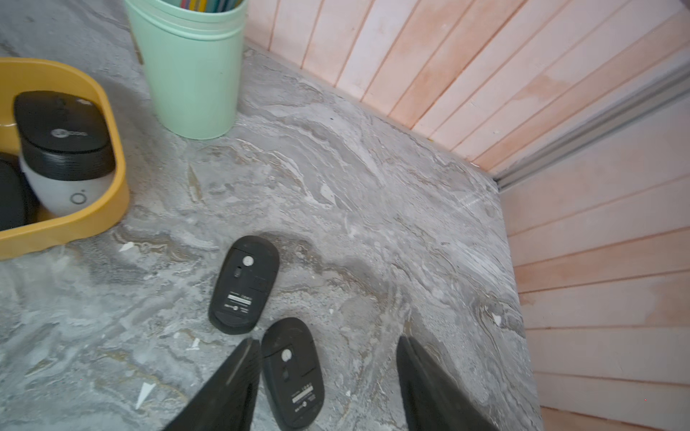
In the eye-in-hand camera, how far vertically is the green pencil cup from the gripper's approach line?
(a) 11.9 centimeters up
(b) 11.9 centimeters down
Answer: a
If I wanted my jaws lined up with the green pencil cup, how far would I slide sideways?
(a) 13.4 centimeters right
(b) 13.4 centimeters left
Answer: b
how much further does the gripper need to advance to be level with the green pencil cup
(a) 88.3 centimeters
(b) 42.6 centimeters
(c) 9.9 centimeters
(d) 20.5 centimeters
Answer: d
